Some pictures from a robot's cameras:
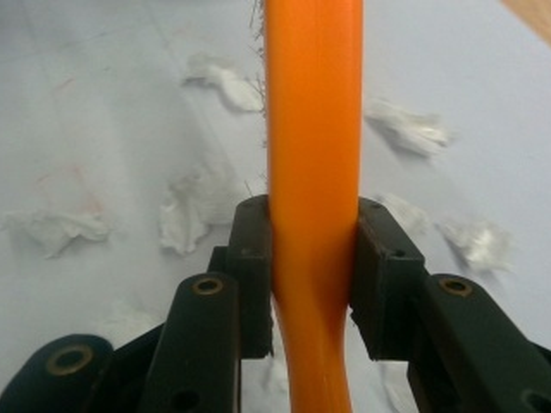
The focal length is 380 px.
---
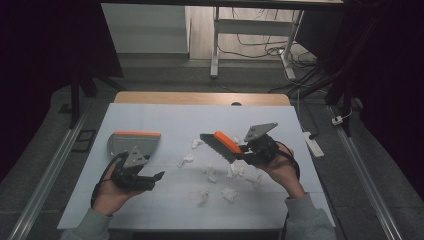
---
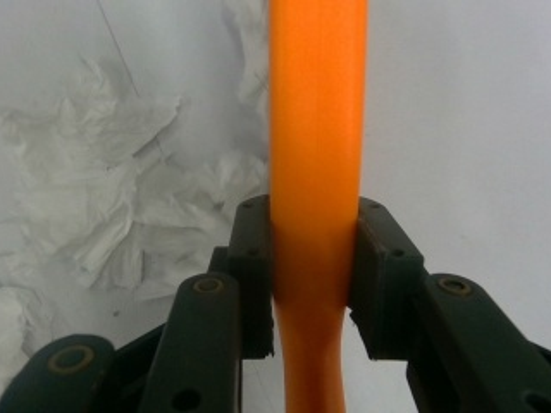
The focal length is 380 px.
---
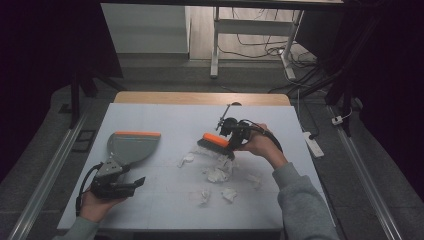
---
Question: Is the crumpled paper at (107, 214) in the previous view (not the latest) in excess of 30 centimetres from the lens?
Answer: no

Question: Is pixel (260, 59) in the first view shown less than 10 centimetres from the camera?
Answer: no

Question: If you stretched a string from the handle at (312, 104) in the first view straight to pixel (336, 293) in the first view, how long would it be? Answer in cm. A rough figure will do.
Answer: It comes to 5 centimetres.

